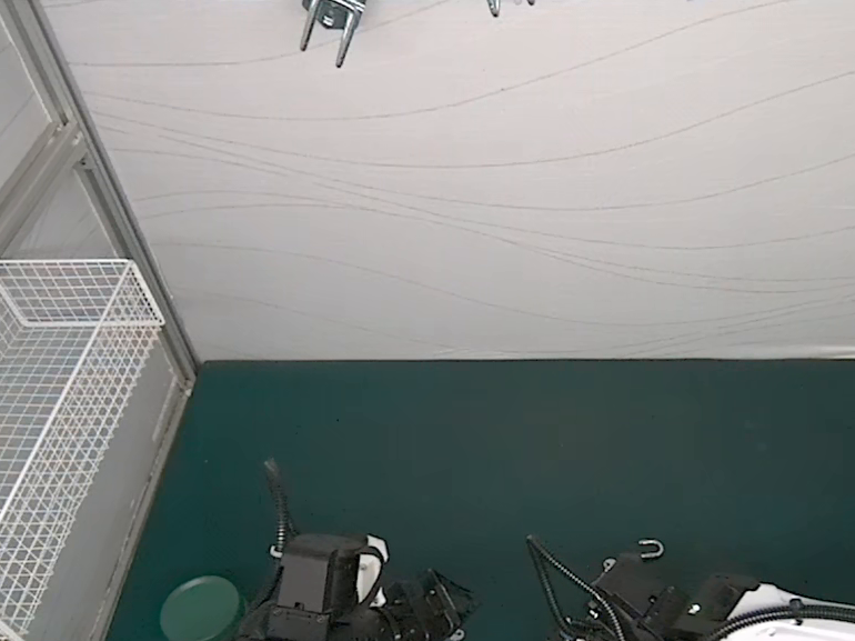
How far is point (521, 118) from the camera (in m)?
0.942
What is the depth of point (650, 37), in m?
0.898
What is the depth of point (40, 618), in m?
0.618
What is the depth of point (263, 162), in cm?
103.5
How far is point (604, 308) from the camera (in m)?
1.194
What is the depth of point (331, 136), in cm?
98.2
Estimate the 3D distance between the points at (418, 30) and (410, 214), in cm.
25.8
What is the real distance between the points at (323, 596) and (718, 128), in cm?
70.6
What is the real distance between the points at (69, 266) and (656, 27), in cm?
65.3
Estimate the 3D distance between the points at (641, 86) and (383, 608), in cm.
65.6
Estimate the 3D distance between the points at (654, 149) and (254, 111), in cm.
47.9
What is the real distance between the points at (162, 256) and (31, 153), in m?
0.230
